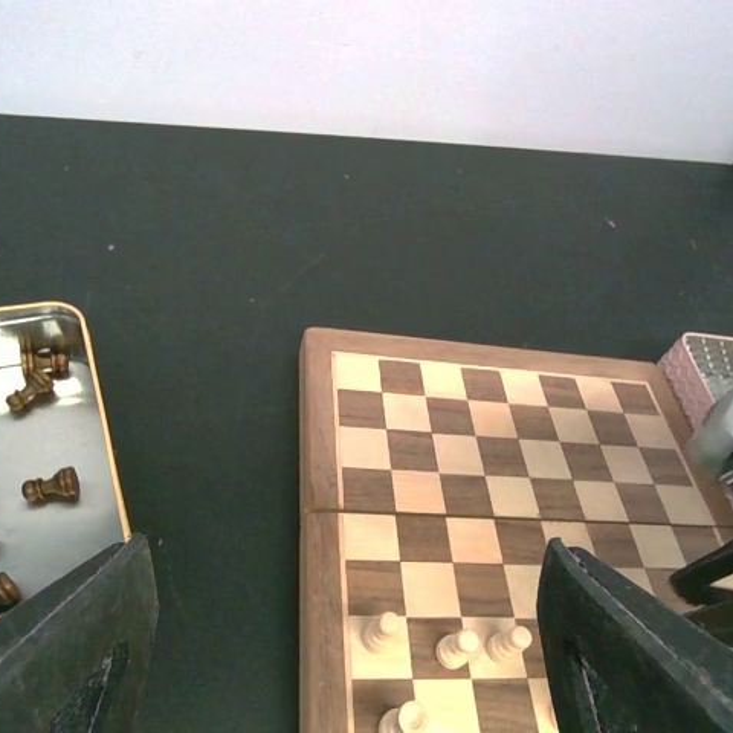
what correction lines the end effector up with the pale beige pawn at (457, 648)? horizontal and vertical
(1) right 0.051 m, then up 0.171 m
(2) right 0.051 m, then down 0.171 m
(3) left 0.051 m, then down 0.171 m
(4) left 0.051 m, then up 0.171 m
2
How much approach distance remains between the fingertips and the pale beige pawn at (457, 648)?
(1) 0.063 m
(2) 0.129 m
2
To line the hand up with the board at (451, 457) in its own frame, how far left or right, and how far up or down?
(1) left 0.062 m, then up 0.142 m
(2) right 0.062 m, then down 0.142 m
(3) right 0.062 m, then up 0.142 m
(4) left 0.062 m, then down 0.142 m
2
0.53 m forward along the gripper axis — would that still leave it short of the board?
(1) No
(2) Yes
1
